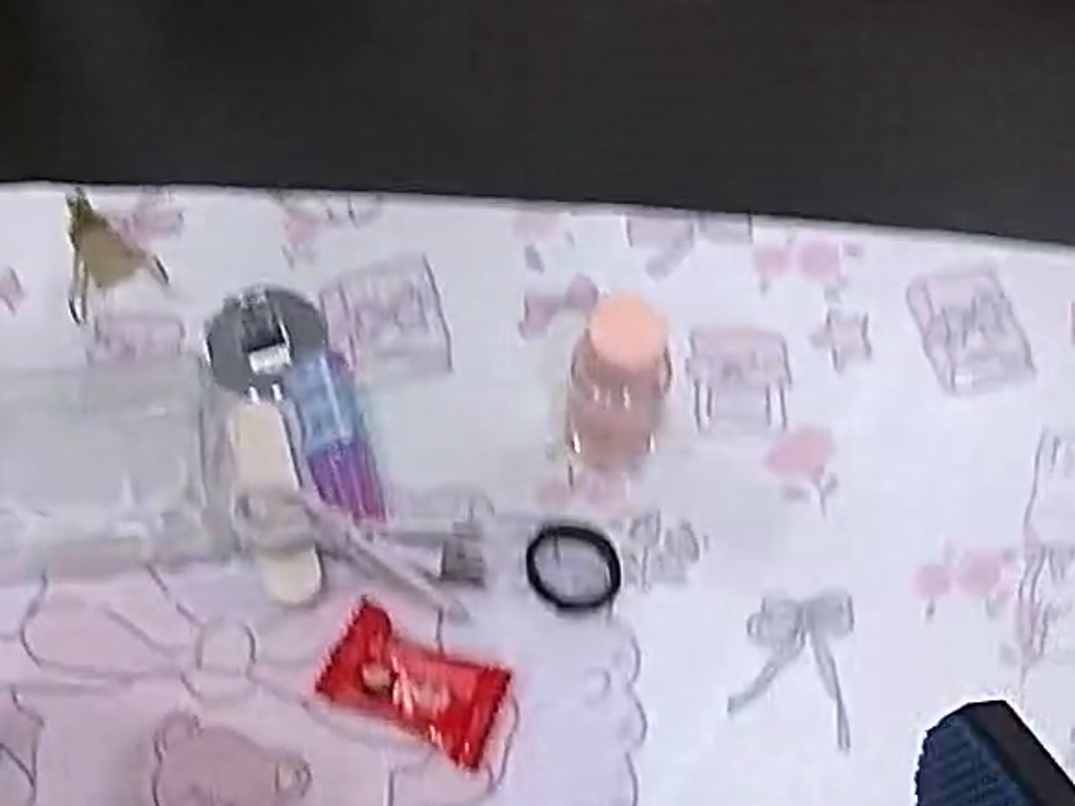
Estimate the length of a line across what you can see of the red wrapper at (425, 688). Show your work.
Actual size ≈ 5.0 cm
Opposite edges: (333, 643), (504, 728)
Size in pixels = √((504 − 333)² + (728 − 643)²) = 191 px
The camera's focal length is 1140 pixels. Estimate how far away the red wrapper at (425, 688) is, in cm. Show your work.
Distance = focal length × actual size / size in pixels = 1140 × 5.0 / 191 = 29.8 cm
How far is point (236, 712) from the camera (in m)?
0.300
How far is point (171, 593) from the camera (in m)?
0.317
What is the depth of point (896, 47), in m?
0.396
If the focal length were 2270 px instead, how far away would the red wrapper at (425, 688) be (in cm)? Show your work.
Distance = focal length × actual size / size in pixels = 2270 × 5.0 / 191 = 59.4 cm
